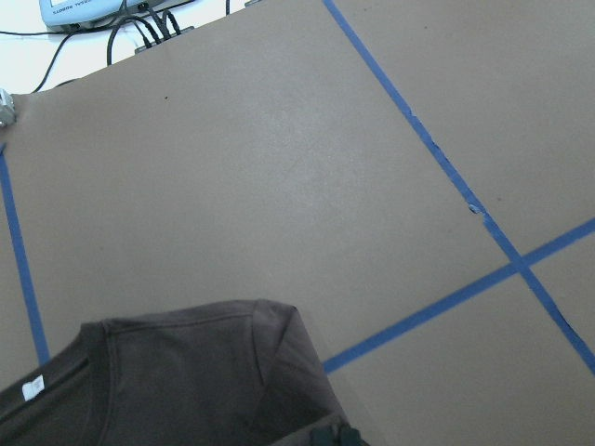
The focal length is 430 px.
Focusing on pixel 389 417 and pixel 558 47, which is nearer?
pixel 389 417

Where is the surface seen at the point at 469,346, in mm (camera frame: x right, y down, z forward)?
(132, 96, 332)

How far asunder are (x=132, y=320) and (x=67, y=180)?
165mm

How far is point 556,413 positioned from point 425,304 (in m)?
0.116

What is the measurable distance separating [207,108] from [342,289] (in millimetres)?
235

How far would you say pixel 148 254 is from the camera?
15.28 inches

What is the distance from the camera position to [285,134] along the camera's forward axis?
1.393 feet

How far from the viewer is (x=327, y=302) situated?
35.6 centimetres

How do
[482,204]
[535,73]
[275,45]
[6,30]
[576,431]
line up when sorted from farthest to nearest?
[6,30]
[275,45]
[535,73]
[482,204]
[576,431]

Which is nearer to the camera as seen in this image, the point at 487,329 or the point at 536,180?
the point at 487,329

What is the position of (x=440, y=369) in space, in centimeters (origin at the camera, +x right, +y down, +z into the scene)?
(10.8, 11.3, 32.7)

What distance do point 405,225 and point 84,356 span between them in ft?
0.963

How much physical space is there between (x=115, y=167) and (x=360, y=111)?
249mm

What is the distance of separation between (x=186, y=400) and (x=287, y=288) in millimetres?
118

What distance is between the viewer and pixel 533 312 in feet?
1.106

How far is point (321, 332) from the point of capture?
34.7cm

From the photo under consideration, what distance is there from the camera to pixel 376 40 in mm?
461

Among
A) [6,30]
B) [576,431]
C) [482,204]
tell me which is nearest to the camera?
[576,431]

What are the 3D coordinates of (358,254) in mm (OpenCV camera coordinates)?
(51, 28, 370)

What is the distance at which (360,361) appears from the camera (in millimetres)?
335

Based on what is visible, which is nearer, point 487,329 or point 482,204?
point 487,329

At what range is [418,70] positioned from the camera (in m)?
0.440

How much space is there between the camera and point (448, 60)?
0.441m
